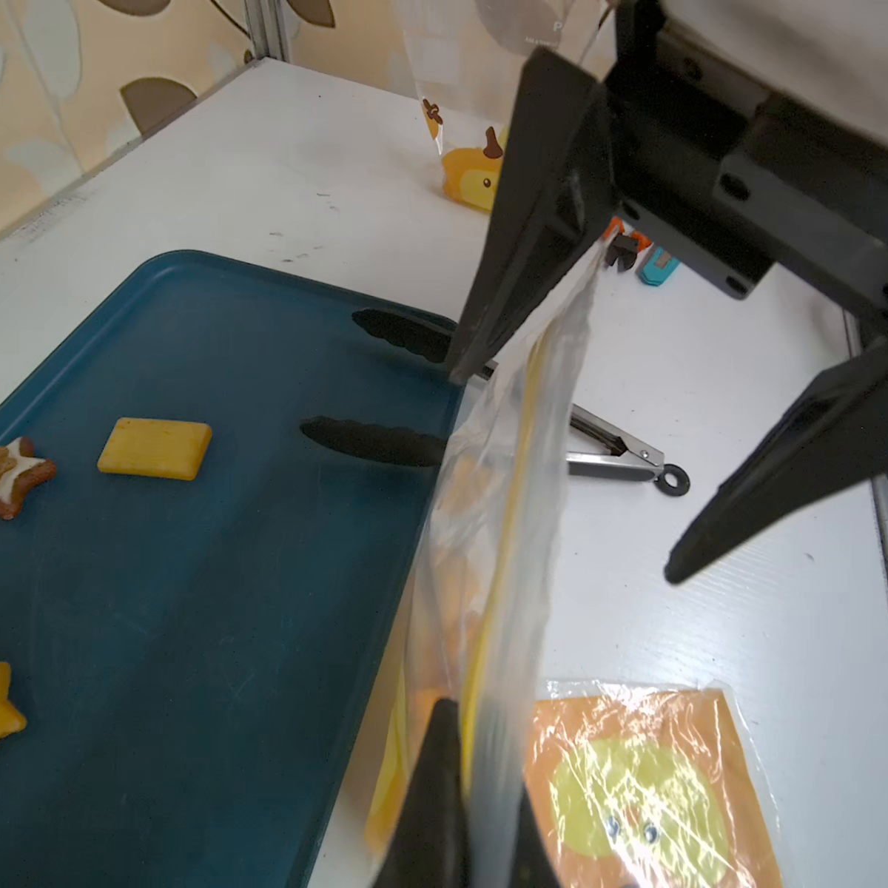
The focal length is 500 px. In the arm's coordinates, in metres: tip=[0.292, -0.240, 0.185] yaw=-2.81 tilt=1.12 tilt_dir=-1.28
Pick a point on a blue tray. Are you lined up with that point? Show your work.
Blue tray: pixel (221, 654)
Spot straight below the gripper: (440, 793)
Offset right in the picture ≈ -0.111 m
Offset up in the picture ≈ 0.054 m
Picture right, in the arm's axes = (cos(yaw), sin(yaw)) = (cos(-2.81), sin(-2.81)) = (-0.946, -0.326)
Picture up, in the arm's axes = (-sin(yaw), cos(yaw)) = (0.326, -0.946)
Move = offset right * picture right + offset up * picture up = -0.111 * (-0.946, -0.326) + 0.054 * (0.326, -0.946) = (0.123, -0.015) m
New position = tip + move = (0.292, -0.240) + (0.123, -0.015) = (0.415, -0.255) m
Distance to move = sqrt(0.123^2 + (-0.015)^2) = 0.124 m
Lined up (within 0.02 m)? 0.124 >= 0.02, so no
